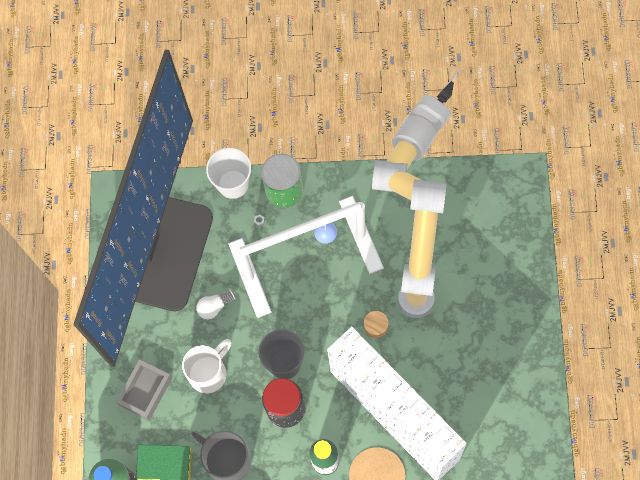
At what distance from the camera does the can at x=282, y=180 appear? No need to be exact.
8 ft

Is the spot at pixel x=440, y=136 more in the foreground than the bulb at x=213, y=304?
no

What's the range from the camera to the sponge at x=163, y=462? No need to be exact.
8 ft

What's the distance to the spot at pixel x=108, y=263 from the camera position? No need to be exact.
7 ft

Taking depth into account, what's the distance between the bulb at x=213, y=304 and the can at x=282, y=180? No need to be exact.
1 ft

